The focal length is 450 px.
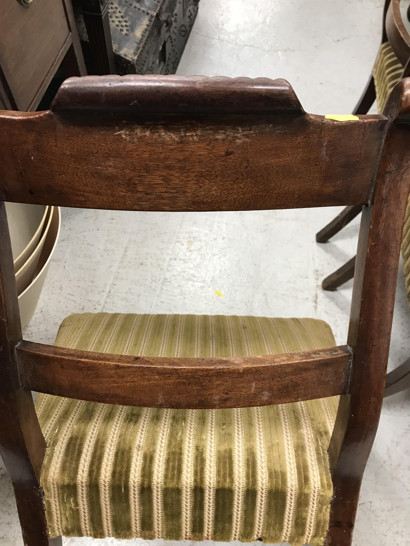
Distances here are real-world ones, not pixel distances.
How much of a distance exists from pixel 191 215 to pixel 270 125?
4.14 ft

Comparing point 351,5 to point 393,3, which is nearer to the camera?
point 393,3

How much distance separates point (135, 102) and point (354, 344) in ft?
1.06

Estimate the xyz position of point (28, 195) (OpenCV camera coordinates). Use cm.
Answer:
(-16, -7, 40)

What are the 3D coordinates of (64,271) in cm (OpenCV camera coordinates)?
(-45, 0, 143)

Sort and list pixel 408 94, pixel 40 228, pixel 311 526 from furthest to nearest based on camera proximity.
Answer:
pixel 40 228
pixel 311 526
pixel 408 94

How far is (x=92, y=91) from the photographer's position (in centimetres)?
32

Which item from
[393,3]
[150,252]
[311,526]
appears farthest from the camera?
[150,252]

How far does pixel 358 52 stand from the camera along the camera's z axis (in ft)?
7.59

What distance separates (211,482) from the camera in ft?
1.80

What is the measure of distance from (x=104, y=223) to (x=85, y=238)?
9 centimetres

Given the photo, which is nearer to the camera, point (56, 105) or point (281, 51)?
point (56, 105)

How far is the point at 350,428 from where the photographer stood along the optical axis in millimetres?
503

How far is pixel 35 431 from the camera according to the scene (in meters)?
0.54

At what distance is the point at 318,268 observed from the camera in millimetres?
1447

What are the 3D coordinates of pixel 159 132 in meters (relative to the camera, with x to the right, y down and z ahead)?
(-0.04, -0.11, 0.36)

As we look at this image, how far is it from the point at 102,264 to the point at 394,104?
1205mm

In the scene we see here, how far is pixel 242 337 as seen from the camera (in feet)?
2.36

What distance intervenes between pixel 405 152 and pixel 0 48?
84 centimetres

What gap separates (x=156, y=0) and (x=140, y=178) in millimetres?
1688

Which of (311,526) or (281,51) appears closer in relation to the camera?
(311,526)

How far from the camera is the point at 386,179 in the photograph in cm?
39

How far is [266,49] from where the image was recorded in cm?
234
